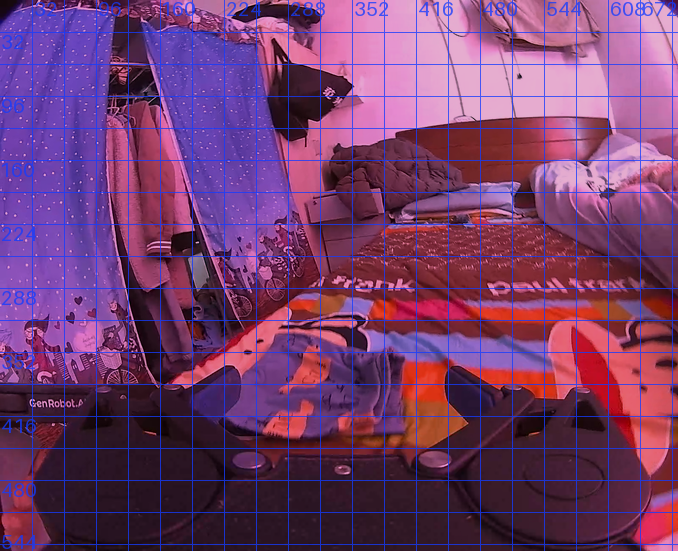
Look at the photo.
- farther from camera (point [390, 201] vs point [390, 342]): point [390, 201]
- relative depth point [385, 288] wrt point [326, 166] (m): -1.17
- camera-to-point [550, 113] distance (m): 1.45
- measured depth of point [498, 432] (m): 0.06
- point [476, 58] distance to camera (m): 1.49
